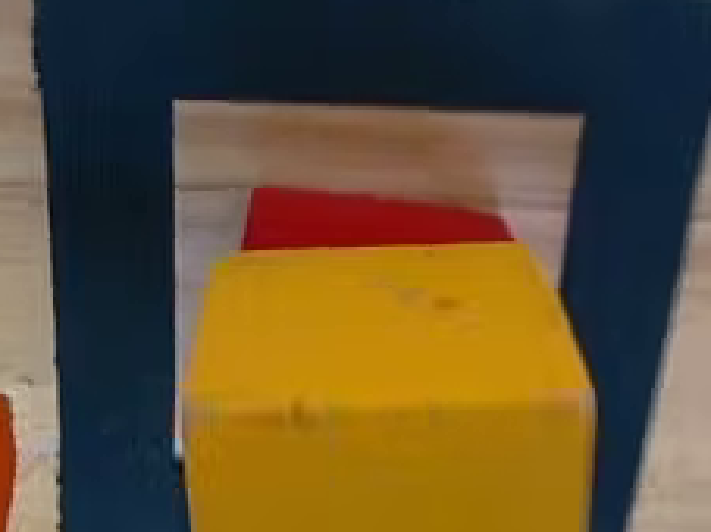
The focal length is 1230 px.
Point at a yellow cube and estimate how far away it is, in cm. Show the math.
Pixel: (386, 402)
Edge pixels: (190, 475), (591, 466)
Size in the image = sqrt((591 - 190)^2 + (475 - 466)^2) = 401 px
Actual size: about 3.8 cm
Depth = focal length * actual size / size in the image = 1230 * 3.8 / 401 = 11.7 cm
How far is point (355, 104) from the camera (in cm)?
18.7
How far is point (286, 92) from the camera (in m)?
0.19
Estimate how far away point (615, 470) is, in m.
0.22
